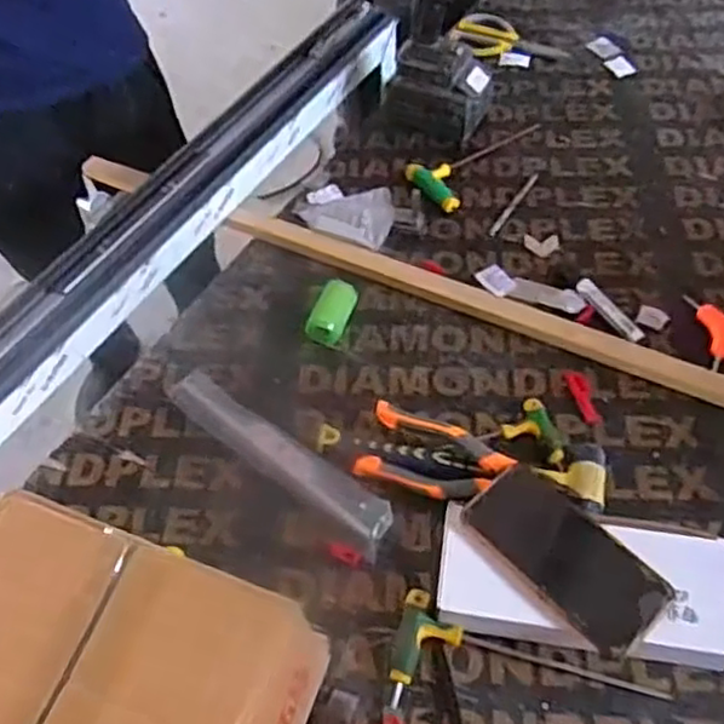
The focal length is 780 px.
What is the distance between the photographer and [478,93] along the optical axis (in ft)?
3.191

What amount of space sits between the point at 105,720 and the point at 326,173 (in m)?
0.680

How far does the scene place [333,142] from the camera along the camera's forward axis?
38.09 inches

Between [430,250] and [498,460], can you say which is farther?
[430,250]

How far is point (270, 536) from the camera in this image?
696 millimetres

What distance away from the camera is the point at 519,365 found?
0.793 metres

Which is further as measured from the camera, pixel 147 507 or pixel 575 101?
pixel 575 101

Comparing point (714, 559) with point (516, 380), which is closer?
point (714, 559)

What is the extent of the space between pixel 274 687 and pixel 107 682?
98 millimetres

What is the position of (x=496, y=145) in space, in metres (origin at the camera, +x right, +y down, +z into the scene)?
(0.171, -0.275, 0.992)

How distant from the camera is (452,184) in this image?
959 mm

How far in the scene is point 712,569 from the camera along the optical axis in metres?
0.620

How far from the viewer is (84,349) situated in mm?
780

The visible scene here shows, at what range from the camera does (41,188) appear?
1.121m

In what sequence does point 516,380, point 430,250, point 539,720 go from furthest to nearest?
point 430,250 → point 516,380 → point 539,720

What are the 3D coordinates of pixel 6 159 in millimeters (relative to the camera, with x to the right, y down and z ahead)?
(-504, -288, 1094)

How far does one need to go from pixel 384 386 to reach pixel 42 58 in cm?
64.9

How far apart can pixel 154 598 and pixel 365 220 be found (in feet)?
1.753

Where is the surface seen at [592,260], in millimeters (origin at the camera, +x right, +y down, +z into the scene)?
(256, -113, 872)

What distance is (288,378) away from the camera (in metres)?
0.791

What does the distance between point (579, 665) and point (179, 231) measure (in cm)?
57.7

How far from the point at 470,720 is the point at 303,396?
0.325 m

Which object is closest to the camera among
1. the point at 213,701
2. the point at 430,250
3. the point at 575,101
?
the point at 213,701
